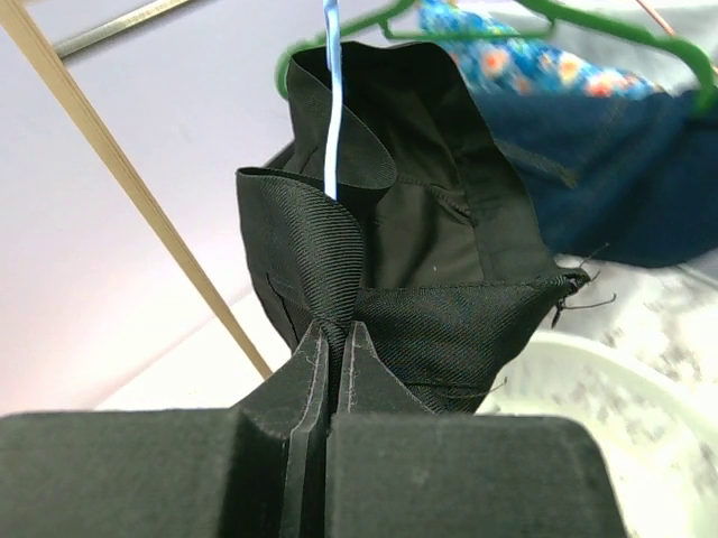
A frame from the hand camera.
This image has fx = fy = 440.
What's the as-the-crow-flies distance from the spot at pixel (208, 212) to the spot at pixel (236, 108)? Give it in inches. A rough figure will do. 7 inches
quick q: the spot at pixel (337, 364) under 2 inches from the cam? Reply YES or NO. NO
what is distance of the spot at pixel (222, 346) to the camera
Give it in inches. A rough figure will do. 30 inches
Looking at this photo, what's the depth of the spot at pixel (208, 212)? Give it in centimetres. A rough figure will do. 70 centimetres
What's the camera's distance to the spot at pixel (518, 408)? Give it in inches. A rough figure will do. 24 inches
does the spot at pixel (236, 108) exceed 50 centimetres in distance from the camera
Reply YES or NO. YES
